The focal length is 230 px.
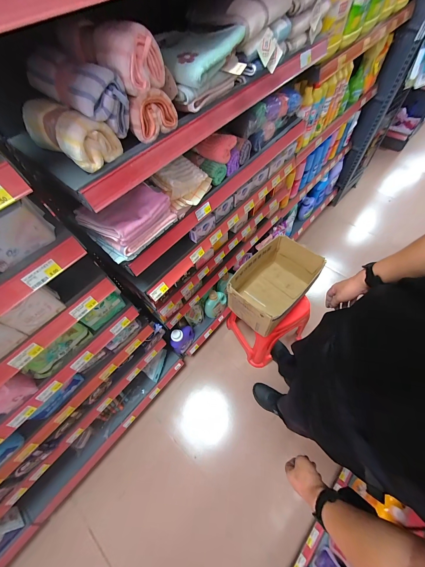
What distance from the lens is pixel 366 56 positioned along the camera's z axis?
3.451ft

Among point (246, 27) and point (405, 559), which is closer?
point (405, 559)

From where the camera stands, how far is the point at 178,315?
100.2cm

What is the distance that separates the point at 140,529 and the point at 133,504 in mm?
109

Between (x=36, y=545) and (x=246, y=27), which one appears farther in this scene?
(x=36, y=545)

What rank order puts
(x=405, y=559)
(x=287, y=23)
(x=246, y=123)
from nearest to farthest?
(x=405, y=559) → (x=287, y=23) → (x=246, y=123)

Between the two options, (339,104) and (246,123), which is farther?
(339,104)

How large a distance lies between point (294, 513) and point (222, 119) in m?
1.785

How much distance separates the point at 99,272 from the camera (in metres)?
0.644

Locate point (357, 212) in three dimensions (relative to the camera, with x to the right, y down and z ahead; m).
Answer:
(1.318, -0.639, 2.064)

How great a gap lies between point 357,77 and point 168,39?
1.129 metres

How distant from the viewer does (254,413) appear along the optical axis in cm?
133.8

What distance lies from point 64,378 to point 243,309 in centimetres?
64.5

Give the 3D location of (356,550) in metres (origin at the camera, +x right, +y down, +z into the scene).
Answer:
(0.204, 0.380, 0.324)

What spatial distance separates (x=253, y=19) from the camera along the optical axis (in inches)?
18.05

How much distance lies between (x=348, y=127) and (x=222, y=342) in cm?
152.8

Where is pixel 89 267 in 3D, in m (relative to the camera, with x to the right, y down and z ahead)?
(-0.341, -0.044, 0.630)

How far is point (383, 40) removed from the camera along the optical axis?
1047mm

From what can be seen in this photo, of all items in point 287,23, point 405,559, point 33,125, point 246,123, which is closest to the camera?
point 405,559

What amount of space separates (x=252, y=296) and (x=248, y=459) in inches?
39.22

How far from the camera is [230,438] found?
1328mm

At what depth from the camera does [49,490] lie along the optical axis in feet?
3.374

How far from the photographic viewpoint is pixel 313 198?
63.96 inches
